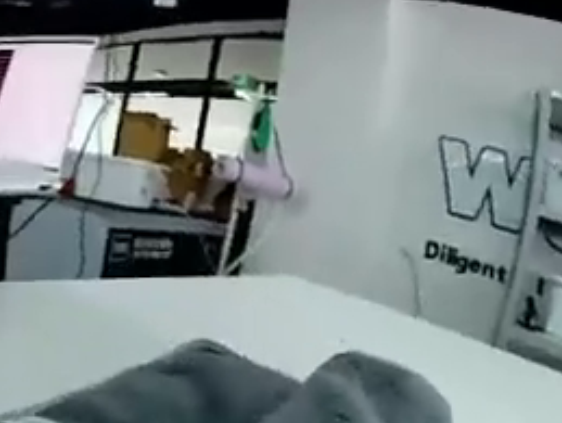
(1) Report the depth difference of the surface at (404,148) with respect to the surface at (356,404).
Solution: The gap is 8.0 feet.
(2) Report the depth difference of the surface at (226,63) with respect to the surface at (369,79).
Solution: The gap is 4.3 feet.
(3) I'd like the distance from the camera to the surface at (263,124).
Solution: Approximately 8.4 feet.
